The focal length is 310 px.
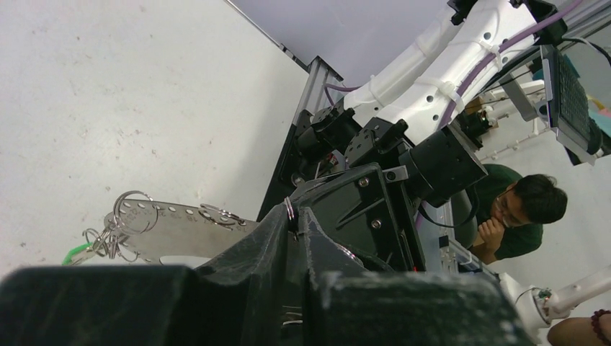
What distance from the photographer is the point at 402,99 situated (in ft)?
1.17

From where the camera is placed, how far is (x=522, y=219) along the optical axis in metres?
1.26

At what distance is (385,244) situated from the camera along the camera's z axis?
20.5 centimetres

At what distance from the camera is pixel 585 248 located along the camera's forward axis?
1.69 m

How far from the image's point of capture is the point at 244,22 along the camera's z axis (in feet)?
2.20

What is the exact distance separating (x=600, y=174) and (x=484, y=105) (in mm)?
1089

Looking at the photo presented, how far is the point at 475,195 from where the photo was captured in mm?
1500

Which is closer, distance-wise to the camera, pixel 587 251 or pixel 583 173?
pixel 587 251

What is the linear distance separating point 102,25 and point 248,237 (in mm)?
506

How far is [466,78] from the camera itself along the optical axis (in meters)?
0.33

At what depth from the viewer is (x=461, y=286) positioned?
32 mm

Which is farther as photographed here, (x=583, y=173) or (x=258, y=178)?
(x=583, y=173)

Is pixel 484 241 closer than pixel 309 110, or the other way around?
pixel 309 110

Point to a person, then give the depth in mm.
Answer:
(519, 209), 1258 mm

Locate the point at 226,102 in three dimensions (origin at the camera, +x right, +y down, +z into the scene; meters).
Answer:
(-0.135, -0.129, 0.544)

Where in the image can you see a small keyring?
(290, 208)

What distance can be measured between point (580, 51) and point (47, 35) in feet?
12.27

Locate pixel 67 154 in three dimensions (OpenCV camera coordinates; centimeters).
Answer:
(-27.3, -2.6, 35.5)

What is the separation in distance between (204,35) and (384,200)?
1.708ft
